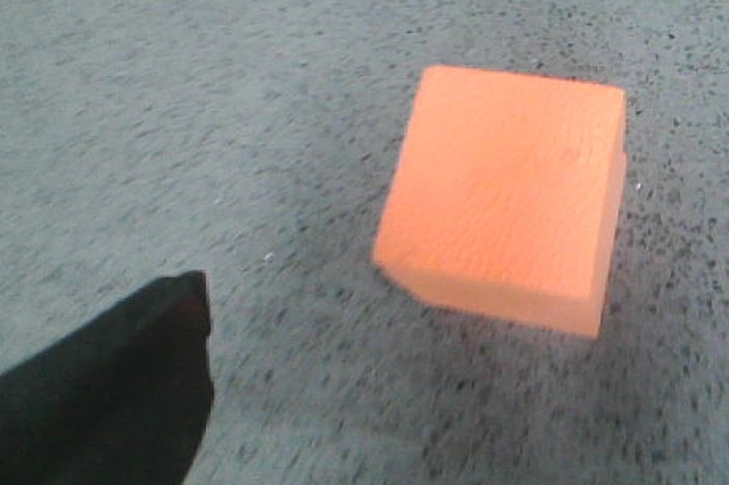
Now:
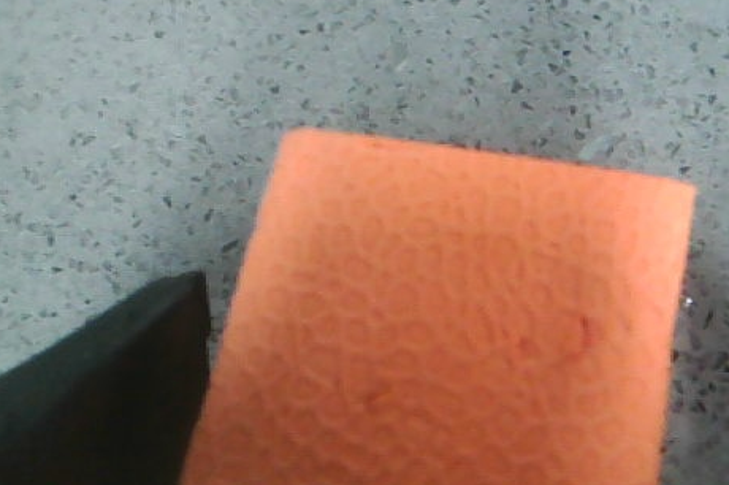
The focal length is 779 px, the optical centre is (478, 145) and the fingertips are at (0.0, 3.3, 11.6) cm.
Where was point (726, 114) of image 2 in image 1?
[664, 81]
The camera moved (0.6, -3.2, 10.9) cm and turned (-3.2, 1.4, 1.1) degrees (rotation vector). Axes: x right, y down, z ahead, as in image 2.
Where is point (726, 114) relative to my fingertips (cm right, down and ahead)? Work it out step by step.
Same point in image 1: (664, 81)
Lens distortion: small
Corrected for the turn = (664, 81) rotated by (3.2, -1.4, -1.1) degrees = (643, 34)
Disparity in x = 643 - 726 = -83 px
Pixels from centre = 643 - 478 = 165 px
Depth = (focal length · move right - pixels from centre · move ahead) / disparity = (779 · 0.6 - 165 · 10.9) / (-83) = (467.4 - 1798.5) / (-83) = -1331.1 / (-83) = 16.0 cm
Right of the camera = (x - centre x) · depth / focal length = (726 - 478) · 16.0 / 779 = 5.1 cm
Down from the camera = (y - centre y) · depth / focal length = (114 - 145) · 16.0 / 779 = -0.6 cm
Offset = (right, down, depth) - fingertips = (5.1, -0.6, 16.0) - (0.0, 3.3, 11.6) = (5.1, -3.9, 4.4) cm
Between the fingers? no
